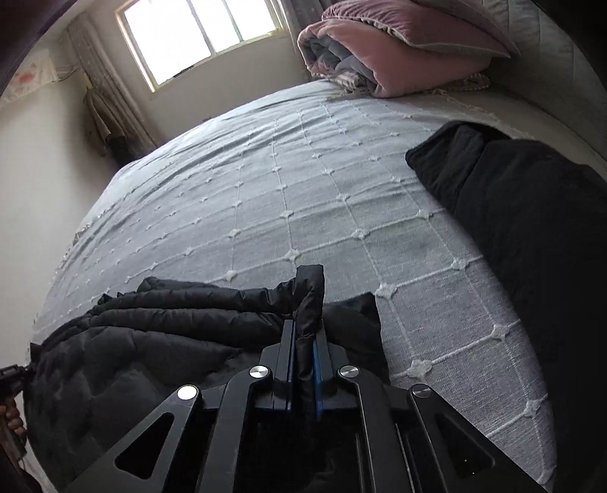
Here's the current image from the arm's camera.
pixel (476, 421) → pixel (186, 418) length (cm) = 15
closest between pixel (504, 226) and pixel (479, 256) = pixel (504, 226)
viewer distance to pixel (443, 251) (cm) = 17
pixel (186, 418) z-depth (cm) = 5
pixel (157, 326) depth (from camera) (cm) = 17
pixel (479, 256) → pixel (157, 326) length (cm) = 29
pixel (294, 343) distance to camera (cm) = 10
